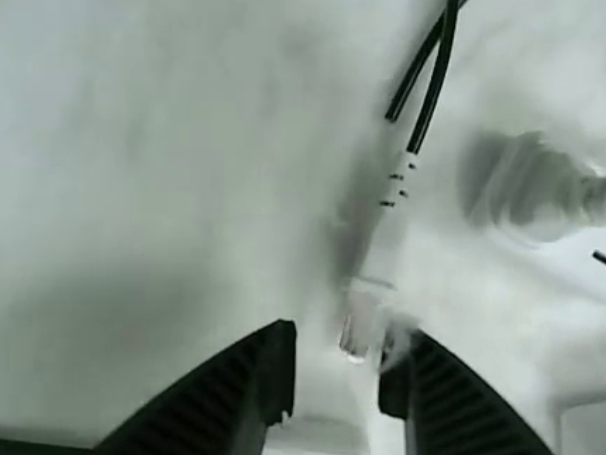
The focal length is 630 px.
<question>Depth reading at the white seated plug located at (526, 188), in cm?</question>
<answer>Somewhere near 14.2 cm.</answer>
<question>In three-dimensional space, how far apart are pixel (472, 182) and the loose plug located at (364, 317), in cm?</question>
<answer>The distance is about 4.6 cm.</answer>
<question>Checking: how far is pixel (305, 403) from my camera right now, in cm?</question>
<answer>Depth: 16.9 cm.</answer>
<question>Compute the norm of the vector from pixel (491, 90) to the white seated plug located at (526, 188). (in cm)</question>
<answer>They're about 3.7 cm apart.</answer>
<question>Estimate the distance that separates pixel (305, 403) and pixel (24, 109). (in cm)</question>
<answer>10.6 cm</answer>
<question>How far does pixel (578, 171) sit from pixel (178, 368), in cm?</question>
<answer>Estimated: 11.0 cm.</answer>
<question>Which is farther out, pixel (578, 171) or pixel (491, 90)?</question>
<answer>Pixel (491, 90).</answer>
